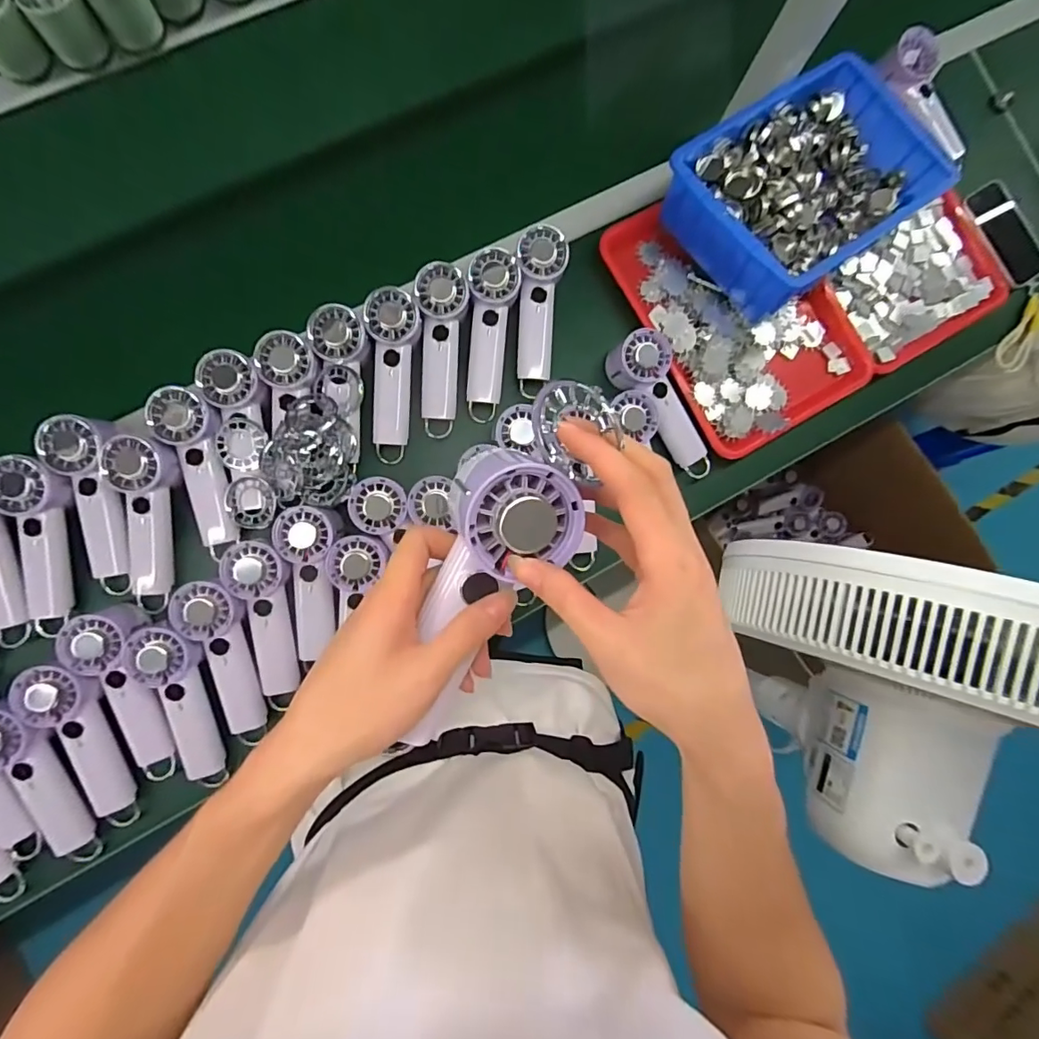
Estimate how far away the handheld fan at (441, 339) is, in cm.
63.7
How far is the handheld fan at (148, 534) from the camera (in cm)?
59.1
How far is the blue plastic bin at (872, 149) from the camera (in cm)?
62.6
